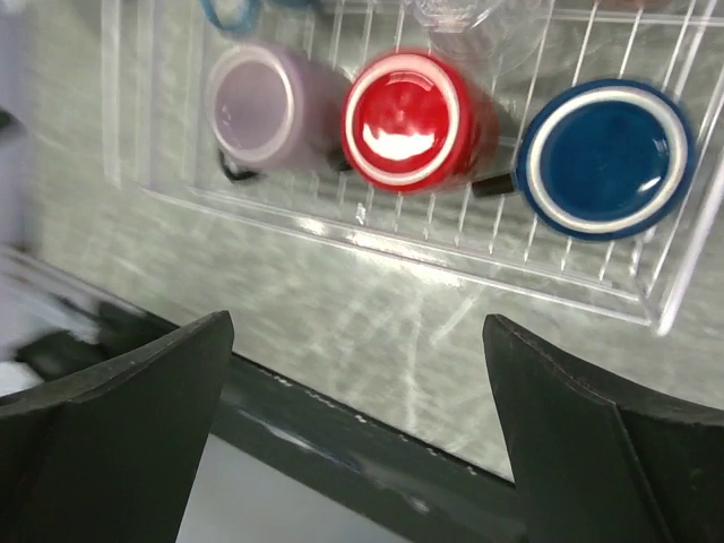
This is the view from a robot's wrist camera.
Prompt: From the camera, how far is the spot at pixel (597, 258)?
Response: 350 mm, roughly.

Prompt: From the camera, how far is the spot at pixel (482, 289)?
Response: 392 mm, roughly.

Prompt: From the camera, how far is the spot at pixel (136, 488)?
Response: 92 mm, roughly.

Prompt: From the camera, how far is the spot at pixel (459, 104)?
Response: 245 mm, roughly.

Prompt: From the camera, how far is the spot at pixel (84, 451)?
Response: 75 mm, roughly.

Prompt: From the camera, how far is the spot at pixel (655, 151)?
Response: 213 mm, roughly.

